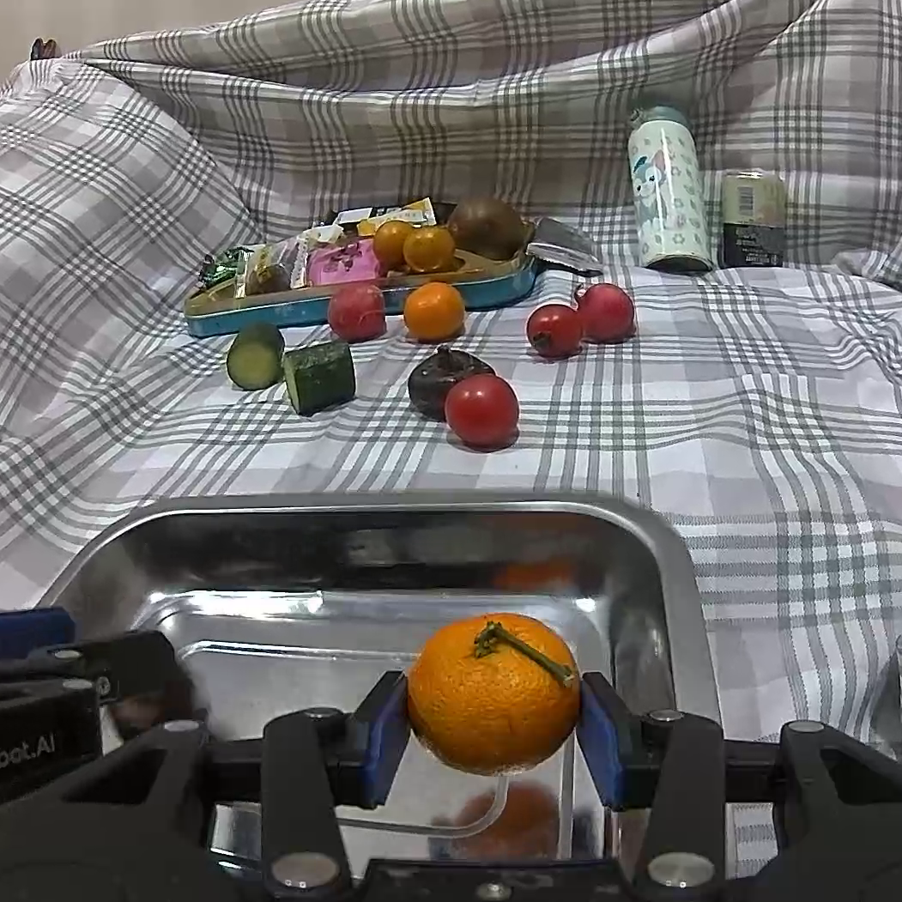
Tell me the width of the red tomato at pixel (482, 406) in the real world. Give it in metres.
It measures about 0.034 m.
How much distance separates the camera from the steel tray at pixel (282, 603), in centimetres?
It's about 25.5 cm away.
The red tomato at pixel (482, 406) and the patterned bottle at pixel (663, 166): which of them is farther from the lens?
The patterned bottle is further.
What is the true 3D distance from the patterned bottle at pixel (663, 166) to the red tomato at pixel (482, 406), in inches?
14.2 in
